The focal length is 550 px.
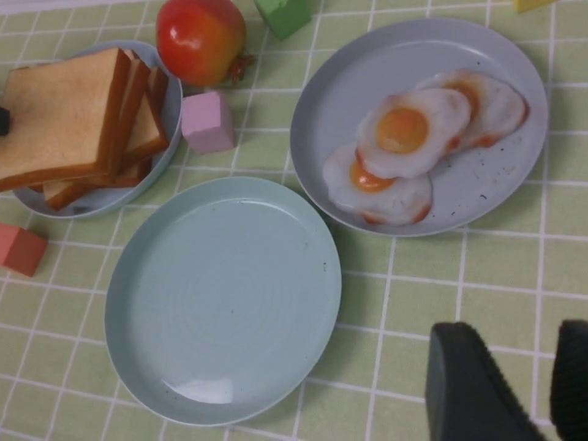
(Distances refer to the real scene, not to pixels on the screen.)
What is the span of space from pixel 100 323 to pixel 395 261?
0.24 metres

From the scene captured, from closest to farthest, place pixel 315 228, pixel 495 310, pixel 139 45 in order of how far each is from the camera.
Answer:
pixel 495 310 → pixel 315 228 → pixel 139 45

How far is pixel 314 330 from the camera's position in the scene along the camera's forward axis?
388mm

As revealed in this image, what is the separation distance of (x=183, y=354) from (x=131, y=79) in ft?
0.76

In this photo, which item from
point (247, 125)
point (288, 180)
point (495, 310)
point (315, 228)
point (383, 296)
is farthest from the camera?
point (247, 125)

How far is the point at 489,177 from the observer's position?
1.293 feet

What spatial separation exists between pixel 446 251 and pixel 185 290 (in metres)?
0.20

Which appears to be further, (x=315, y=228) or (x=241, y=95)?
(x=241, y=95)

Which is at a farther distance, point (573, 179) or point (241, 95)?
point (241, 95)

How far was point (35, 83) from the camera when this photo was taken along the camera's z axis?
0.48 meters

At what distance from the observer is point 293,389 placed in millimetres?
379

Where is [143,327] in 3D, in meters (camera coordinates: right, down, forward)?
(-0.117, 0.084, 0.432)

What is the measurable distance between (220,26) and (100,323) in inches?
10.15

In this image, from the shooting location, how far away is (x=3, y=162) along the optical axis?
1.496 feet

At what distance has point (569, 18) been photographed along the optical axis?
0.43 metres

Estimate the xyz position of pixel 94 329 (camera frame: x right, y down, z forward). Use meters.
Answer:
(-0.160, 0.088, 0.446)

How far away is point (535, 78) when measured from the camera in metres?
0.40

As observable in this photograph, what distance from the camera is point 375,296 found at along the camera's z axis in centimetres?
38.9

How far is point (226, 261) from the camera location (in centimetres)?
43.3

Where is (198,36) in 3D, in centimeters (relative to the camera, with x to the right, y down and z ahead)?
(-7.7, -14.7, 44.8)

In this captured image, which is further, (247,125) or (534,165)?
(247,125)

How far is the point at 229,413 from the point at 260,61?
1.001 ft

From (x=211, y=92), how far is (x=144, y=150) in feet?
0.24
